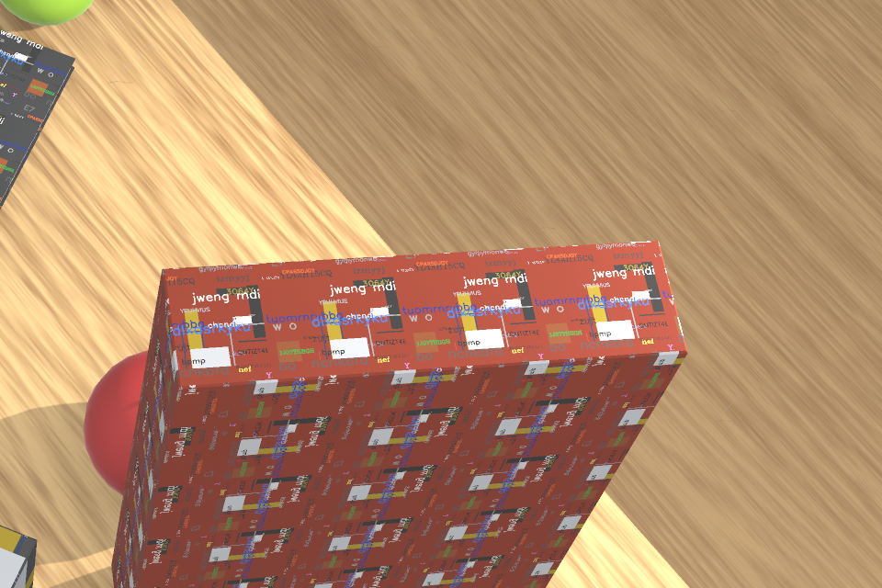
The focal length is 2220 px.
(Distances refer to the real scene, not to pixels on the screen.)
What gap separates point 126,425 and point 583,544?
0.803ft

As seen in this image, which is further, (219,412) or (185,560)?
(185,560)

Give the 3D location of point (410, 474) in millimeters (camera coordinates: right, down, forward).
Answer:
(-13, 74, 912)

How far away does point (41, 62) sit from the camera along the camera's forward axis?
3.924ft

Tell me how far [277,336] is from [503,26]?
168.9 centimetres

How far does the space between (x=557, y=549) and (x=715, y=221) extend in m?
1.420

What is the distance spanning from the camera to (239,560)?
96.0 cm

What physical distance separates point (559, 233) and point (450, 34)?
27.2cm

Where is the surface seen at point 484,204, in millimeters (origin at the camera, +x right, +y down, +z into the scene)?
(46, -95, 2355)

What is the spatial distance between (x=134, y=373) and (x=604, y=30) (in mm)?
1527

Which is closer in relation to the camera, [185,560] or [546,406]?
[546,406]

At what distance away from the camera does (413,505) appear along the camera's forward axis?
941 mm

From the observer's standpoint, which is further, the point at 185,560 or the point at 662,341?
the point at 185,560

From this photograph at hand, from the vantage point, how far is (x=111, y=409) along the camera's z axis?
1.044 metres

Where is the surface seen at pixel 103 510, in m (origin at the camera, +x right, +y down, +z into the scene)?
(-0.165, 0.106, 1.084)

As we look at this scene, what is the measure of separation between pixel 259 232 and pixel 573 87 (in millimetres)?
1313

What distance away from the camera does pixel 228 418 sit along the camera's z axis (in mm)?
836

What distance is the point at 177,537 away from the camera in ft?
3.038

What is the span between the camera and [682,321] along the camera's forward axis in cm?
232.9

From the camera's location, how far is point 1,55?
1.193m

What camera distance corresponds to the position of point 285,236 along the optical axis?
46.54 inches
